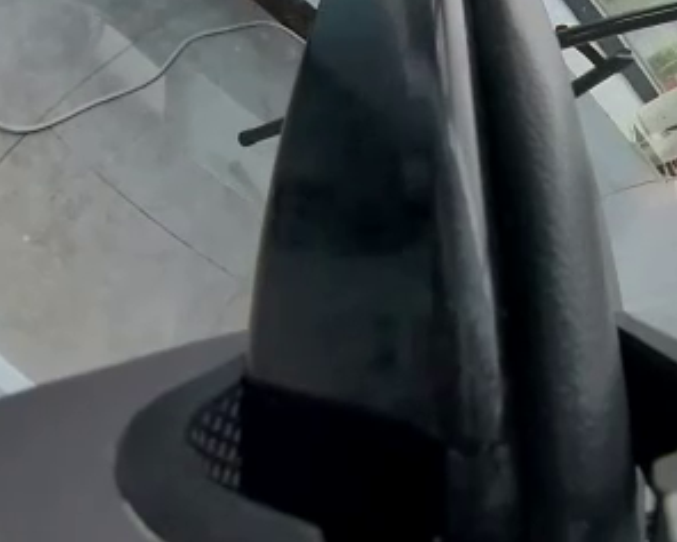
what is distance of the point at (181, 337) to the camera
52.9 cm
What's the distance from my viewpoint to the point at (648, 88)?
55.3 cm
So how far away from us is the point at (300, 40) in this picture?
64.1 cm
